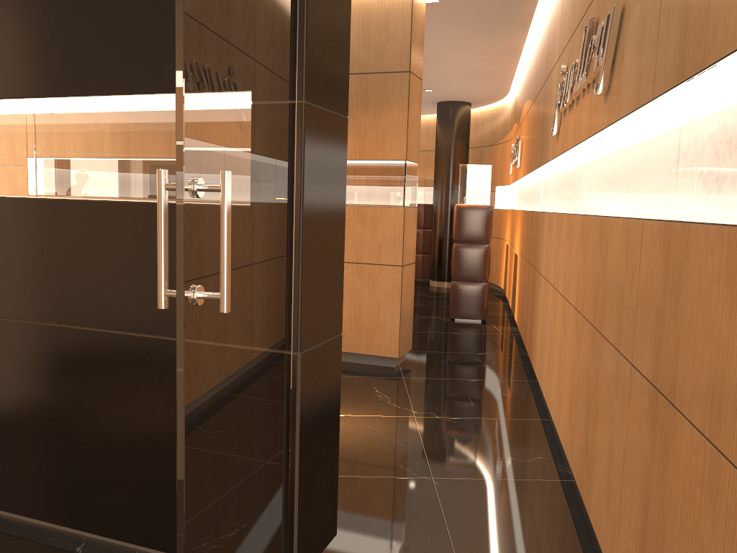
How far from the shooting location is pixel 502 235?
11074 mm

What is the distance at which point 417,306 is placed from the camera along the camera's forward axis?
934 cm

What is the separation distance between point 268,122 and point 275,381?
82cm

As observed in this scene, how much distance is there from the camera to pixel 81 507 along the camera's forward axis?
2.69 metres

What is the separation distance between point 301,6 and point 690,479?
1.84 meters

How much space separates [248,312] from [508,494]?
6.91 feet

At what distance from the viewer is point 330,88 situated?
237 cm

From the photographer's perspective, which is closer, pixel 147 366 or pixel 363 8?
pixel 147 366

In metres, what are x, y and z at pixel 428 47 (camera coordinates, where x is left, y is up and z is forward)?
(-0.70, 2.68, 7.47)

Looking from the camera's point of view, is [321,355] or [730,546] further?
[321,355]

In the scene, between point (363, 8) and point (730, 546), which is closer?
point (730, 546)

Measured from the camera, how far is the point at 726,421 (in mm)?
1428

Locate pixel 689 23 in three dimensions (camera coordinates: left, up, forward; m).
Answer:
(-0.92, 0.72, 1.82)

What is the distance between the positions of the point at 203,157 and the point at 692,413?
1374 millimetres

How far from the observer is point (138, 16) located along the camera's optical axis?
2.36m

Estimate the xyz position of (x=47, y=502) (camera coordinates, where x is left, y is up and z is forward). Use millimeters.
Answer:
(1384, -977, 2755)

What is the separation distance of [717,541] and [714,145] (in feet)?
3.09

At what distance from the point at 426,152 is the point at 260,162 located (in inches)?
462

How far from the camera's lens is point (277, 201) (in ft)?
6.61

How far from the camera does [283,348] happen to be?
2.17 m

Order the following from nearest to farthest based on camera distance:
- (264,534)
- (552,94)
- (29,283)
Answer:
(264,534) → (29,283) → (552,94)

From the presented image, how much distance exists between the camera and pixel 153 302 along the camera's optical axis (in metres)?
2.46

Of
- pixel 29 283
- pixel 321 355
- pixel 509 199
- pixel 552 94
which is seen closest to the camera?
pixel 321 355
